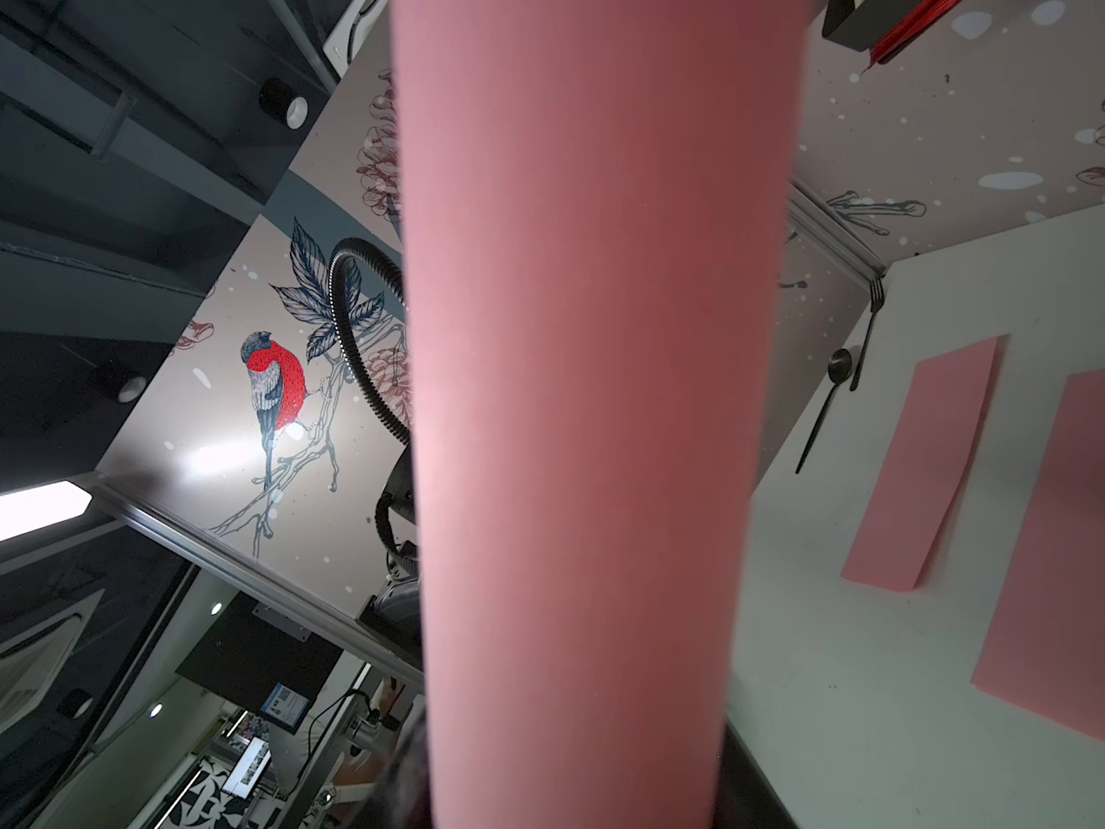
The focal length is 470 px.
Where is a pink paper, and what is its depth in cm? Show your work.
Position in the image: (930, 451)
Edge pixels: (880, 587), (967, 346)
Apparent size = √((967 - 880)² + (587 - 346)²) = 256 px
Actual size ≈ 30.3 cm
Depth = focal length · actual size / apparent size = 470 · 30.3 / 256 = 55.6 cm
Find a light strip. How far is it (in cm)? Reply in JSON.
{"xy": [46, 506], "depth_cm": 62.7}
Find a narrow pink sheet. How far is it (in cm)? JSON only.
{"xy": [1078, 653], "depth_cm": 34.5}
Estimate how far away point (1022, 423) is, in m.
0.471
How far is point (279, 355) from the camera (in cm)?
79.5
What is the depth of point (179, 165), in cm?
228.9
